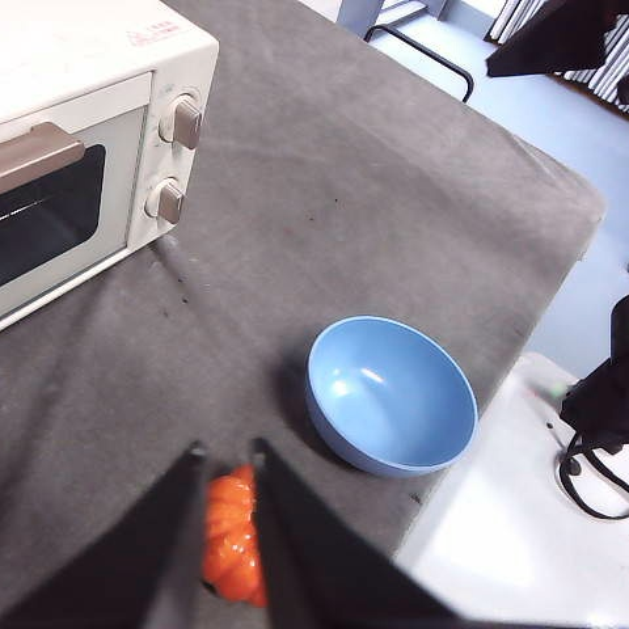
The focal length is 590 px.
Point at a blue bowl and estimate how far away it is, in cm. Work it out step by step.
Location: (391, 400)
Edges: (307, 397), (473, 397)
Apparent size = 473 - 307 = 166 px
Real size: about 13.6 cm
Distance from the camera = focal length * real size / apparent size = 590 * 13.6 / 166 = 48.3 cm
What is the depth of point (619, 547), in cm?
48.0
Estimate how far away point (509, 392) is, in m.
0.560
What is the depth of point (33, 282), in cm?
44.1
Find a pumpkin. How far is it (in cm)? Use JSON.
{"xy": [229, 562], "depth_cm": 35.8}
